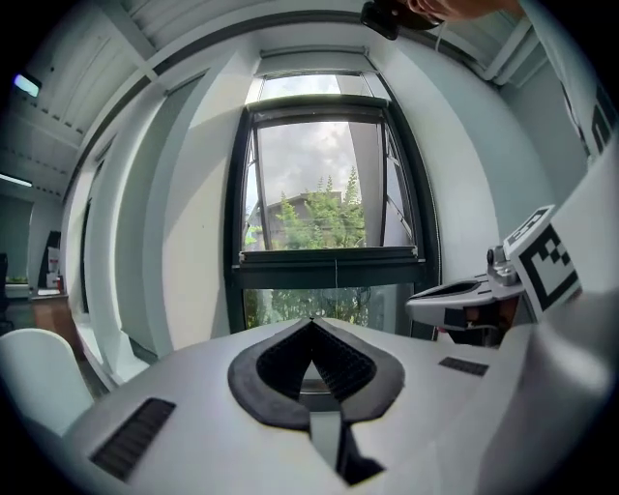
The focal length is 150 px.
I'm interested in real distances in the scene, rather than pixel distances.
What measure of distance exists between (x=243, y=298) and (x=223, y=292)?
0.447 feet

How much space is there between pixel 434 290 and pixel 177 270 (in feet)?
1.604

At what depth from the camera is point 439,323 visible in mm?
118

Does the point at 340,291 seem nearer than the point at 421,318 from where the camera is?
No

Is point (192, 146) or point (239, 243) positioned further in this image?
point (239, 243)

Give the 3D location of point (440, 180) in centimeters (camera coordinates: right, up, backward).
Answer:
(45.4, 23.5, -38.7)

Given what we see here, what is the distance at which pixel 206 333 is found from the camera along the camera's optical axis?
335mm

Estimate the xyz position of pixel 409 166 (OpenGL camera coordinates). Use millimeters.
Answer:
(404, 330, -489)

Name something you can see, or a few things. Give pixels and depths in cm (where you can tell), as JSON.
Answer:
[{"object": "thin cord", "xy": [336, 274]}, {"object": "cross bar", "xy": [329, 256], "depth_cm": 49.1}, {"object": "window blind", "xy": [311, 65]}]

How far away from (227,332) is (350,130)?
3.571 feet

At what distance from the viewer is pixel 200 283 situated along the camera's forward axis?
34.5 cm

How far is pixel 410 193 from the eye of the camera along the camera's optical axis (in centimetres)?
48.4

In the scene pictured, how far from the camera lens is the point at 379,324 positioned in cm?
60.9

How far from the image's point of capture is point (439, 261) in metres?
0.416

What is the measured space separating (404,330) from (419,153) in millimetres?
774

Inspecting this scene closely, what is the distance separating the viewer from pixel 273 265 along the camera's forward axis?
0.492 meters

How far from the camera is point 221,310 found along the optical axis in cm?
43.0

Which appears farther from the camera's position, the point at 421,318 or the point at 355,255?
the point at 355,255
